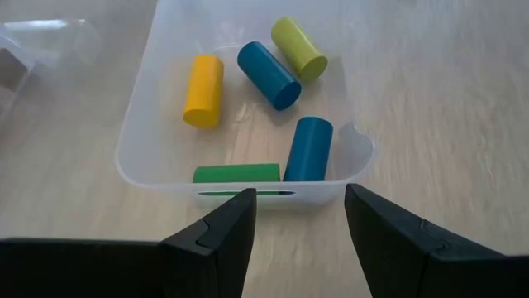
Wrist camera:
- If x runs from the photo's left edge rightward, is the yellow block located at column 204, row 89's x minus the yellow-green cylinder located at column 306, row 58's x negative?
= yes
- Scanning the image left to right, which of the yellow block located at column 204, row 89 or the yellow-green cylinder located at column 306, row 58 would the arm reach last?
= the yellow-green cylinder
